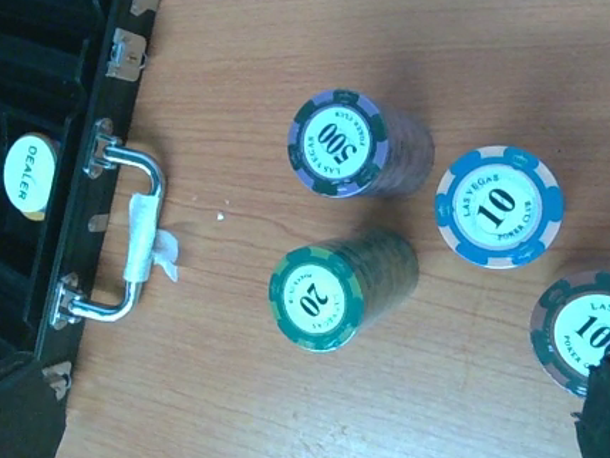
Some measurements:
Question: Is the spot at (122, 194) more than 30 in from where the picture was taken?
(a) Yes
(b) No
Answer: b

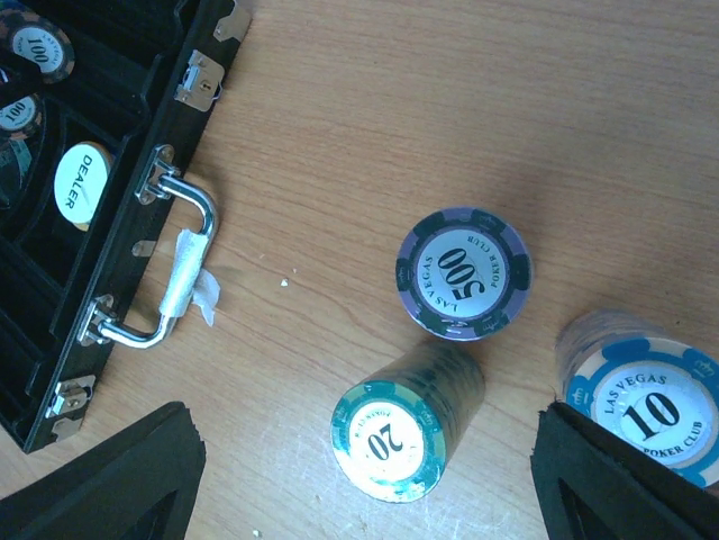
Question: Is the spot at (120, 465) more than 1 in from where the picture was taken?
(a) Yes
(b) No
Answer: a

